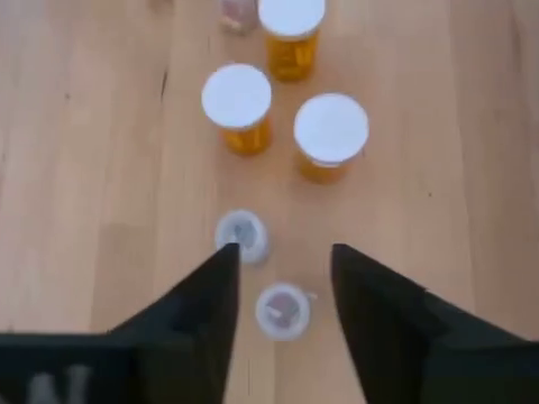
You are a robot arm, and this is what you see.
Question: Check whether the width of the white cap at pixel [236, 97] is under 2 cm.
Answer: No.

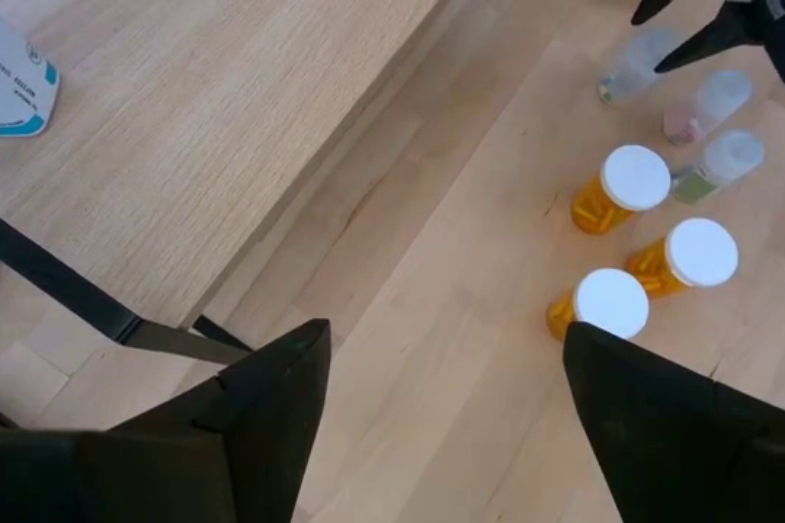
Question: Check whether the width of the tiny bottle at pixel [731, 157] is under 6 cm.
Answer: Yes.

